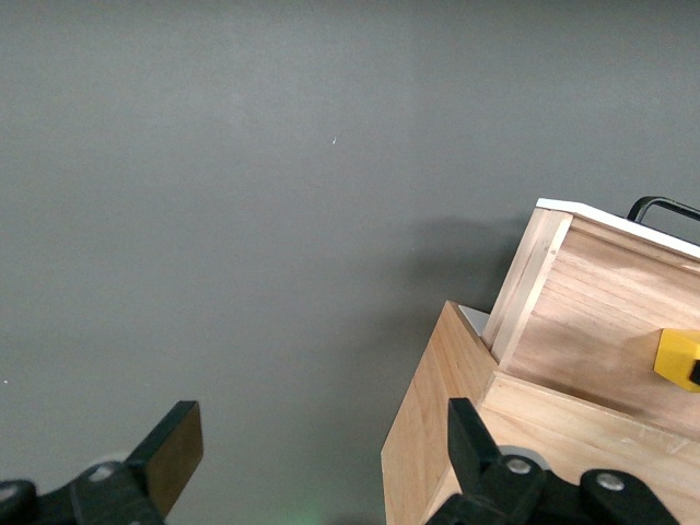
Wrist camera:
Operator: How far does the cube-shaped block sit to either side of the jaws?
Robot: Right: 0.337 m
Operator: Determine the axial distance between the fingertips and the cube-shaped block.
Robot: Approximately 0.258 m
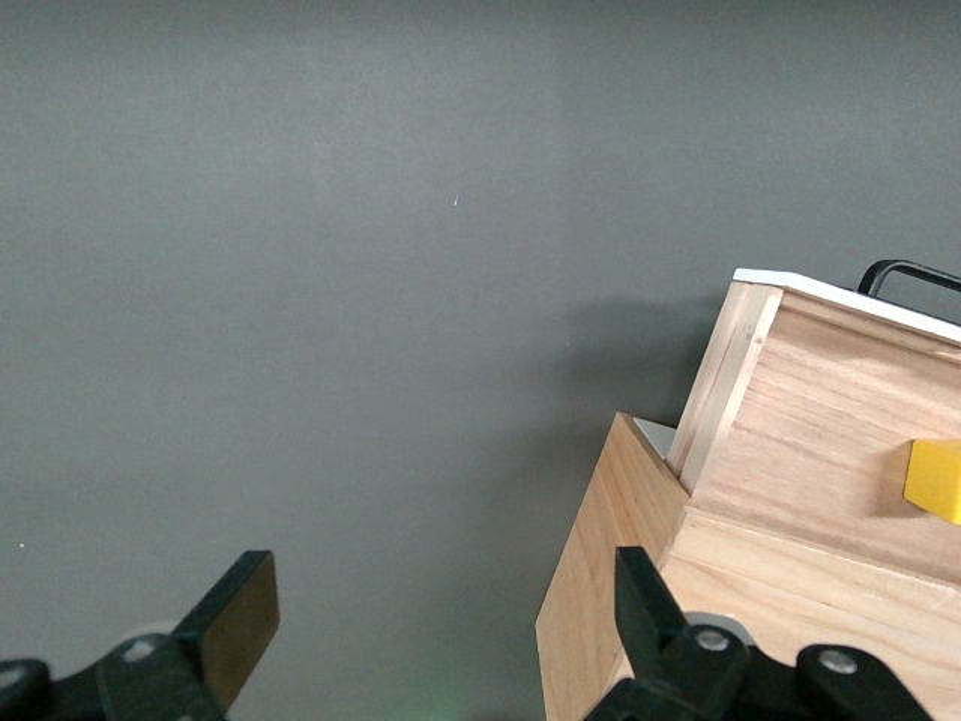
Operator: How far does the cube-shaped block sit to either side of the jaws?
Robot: Right: 0.341 m
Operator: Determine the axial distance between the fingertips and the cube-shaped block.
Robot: Approximately 0.259 m
